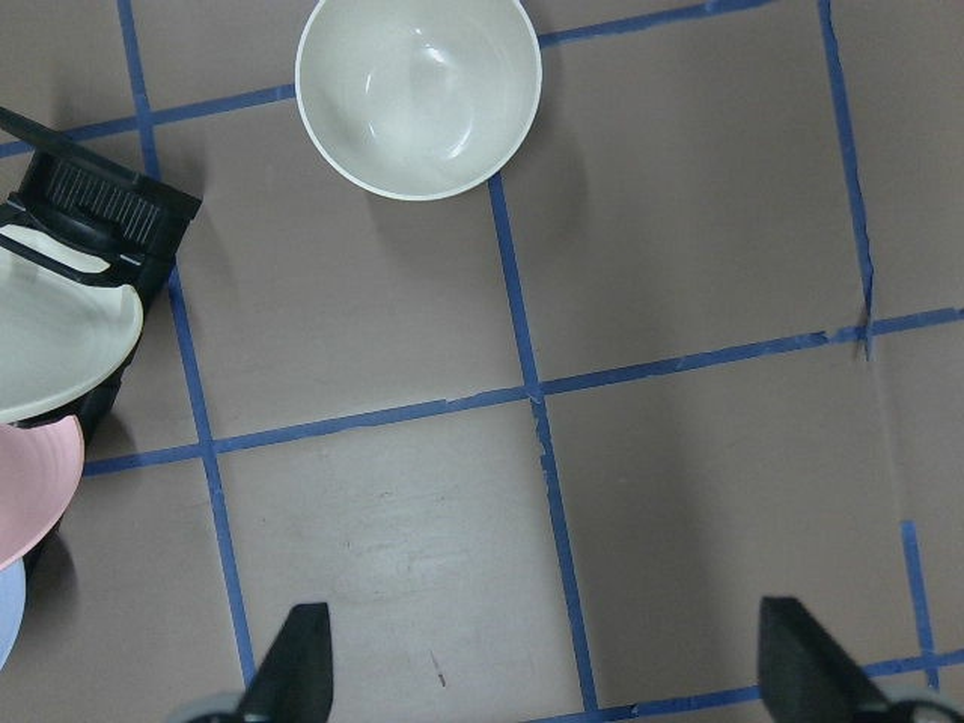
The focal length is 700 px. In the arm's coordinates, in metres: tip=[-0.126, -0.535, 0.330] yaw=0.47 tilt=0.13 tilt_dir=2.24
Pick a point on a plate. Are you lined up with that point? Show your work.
Plate: pixel (68, 332)
Going straight down, the gripper lands at: (520, 451)
Gap right in the picture ≈ -0.289 m
Gap up in the picture ≈ 0.086 m
Picture right, in the arm's axes = (cos(yaw), sin(yaw)) = (cos(0.47), sin(0.47)) = (0.892, 0.453)
Picture up, in the arm's axes = (-sin(yaw), cos(yaw)) = (-0.453, 0.892)
Move = gap right × picture right + gap up × picture up = -0.289 × (0.892, 0.453) + 0.086 × (-0.453, 0.892) = (-0.297, -0.054) m
New position = tip + move = (-0.126, -0.535) + (-0.297, -0.054) = (-0.423, -0.589) m
Distance to move = √((-0.297)² + (-0.054)²) = 0.302 m
Lined up (within 0.02 m)? 0.302 ≥ 0.02, so no
